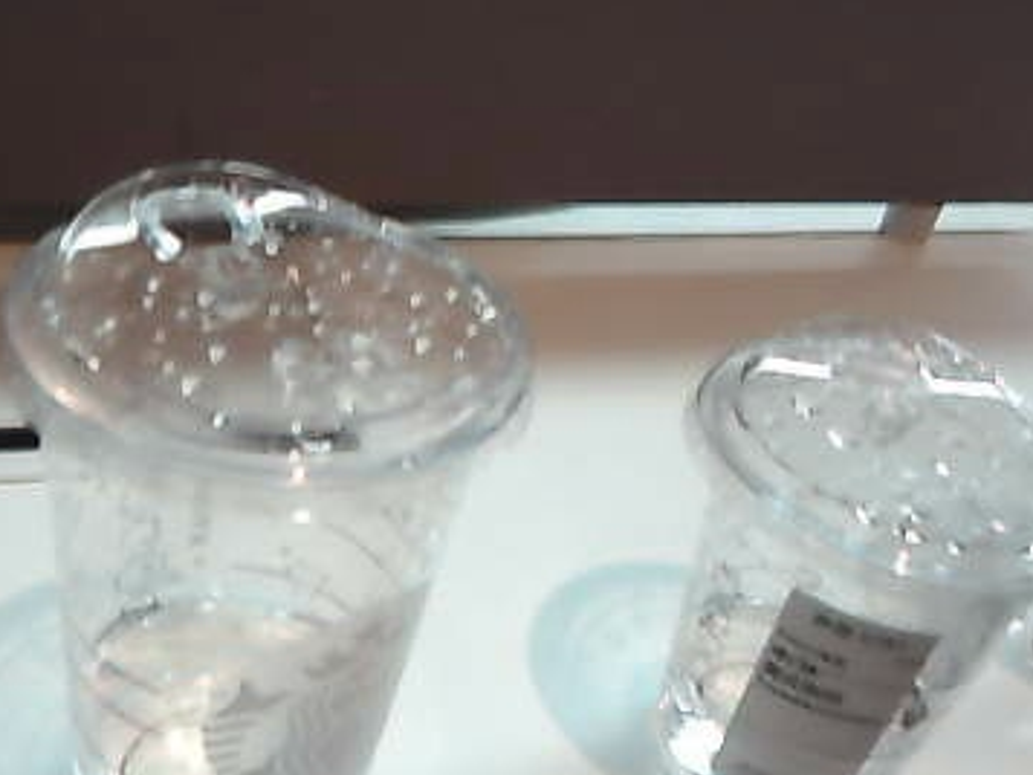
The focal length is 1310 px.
Measured from the camera, the lid is 23.1cm away.
Along its longest axis, the labelled neighbour measures 12.6cm.
The labelled neighbour lies at roughly 27.7cm from the camera.
In camera coordinates, the coffee cup has a depth of 22.0cm.
The real-world width of the labelled neighbour is close to 8.3cm.
